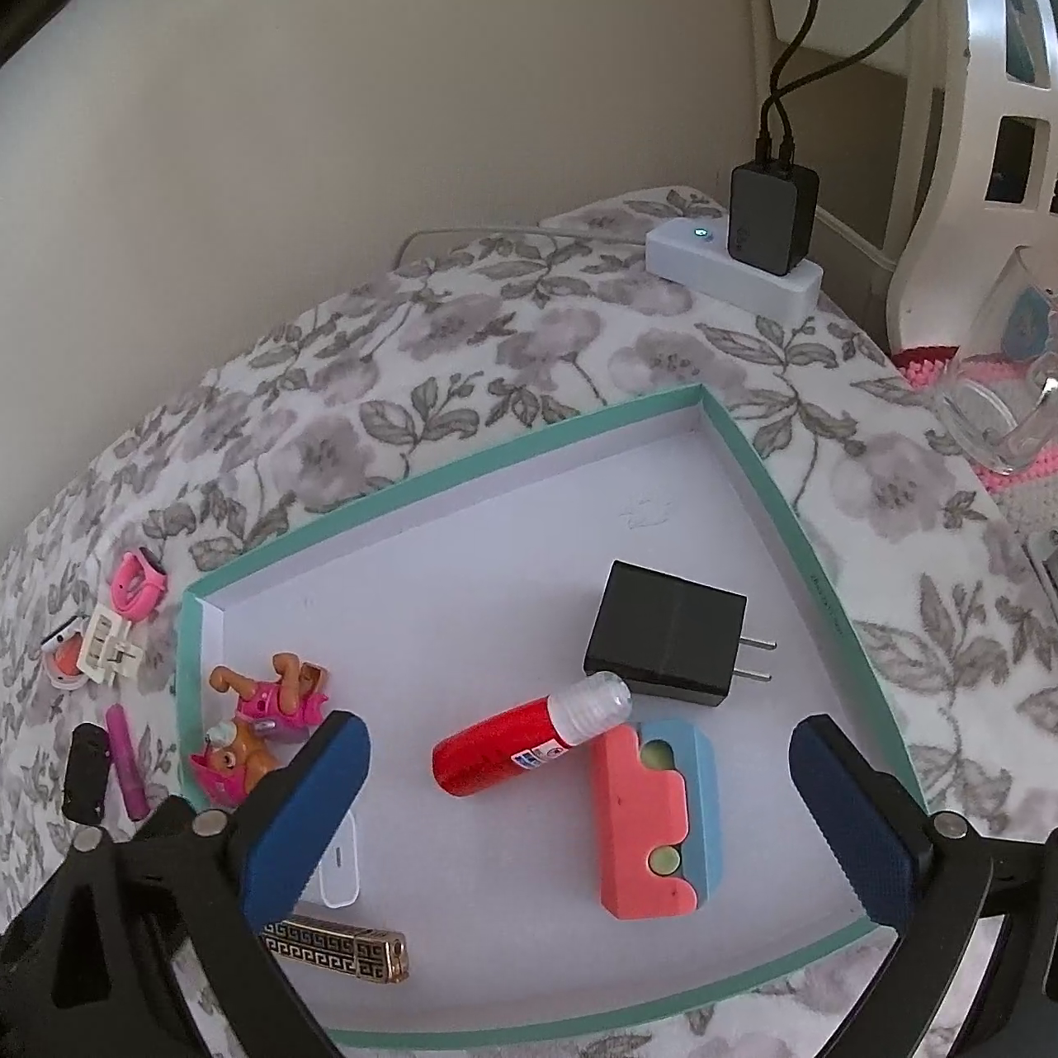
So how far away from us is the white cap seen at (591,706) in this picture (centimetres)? 16.0 cm or so.
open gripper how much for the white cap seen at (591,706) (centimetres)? Probably around 1.8 cm.
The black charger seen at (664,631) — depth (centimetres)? Somewhere near 17.2 cm.
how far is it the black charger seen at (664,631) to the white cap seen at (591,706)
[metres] Roughly 0.036 m in a straight line.
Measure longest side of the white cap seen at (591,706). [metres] My estimate is 0.027 m.
